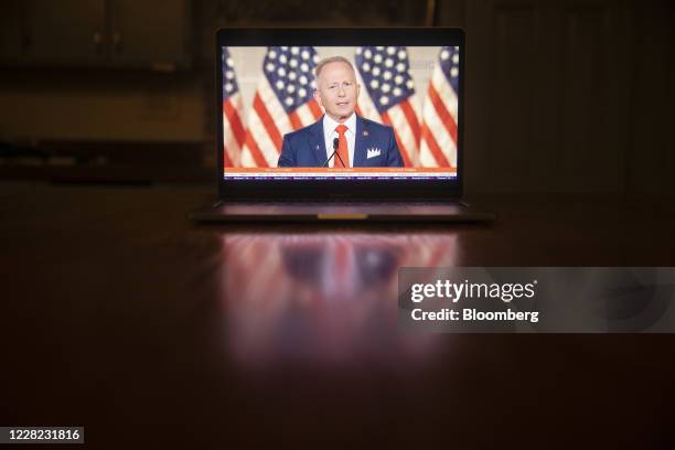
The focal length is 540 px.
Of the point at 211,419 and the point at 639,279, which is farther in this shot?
the point at 639,279

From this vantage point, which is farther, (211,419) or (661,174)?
(661,174)

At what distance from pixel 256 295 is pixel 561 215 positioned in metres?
0.61

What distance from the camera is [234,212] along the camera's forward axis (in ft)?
2.38

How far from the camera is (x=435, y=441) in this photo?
21cm

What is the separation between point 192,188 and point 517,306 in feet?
8.45

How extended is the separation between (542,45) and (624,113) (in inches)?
23.0

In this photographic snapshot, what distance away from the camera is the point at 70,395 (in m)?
0.24

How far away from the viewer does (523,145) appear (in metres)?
2.99

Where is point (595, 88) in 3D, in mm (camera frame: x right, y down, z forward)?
(1403, -742, 2936)

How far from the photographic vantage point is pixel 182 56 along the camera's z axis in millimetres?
2969

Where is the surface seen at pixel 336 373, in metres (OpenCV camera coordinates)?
(0.00, 0.07, 0.26)

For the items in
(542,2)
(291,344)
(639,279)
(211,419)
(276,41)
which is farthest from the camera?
(542,2)

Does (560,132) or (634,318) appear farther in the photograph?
(560,132)

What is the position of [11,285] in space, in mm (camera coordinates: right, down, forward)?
(-248, 46, 410)

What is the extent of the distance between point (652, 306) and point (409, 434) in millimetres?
230

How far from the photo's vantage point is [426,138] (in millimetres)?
907

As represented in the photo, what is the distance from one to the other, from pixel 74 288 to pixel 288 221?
339 millimetres

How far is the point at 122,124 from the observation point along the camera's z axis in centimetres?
335

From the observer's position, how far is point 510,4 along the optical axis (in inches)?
116

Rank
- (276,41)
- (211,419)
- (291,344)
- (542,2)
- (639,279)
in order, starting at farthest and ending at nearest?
(542,2) > (276,41) > (639,279) > (291,344) > (211,419)

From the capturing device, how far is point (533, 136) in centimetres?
298

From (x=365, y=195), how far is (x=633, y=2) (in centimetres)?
279
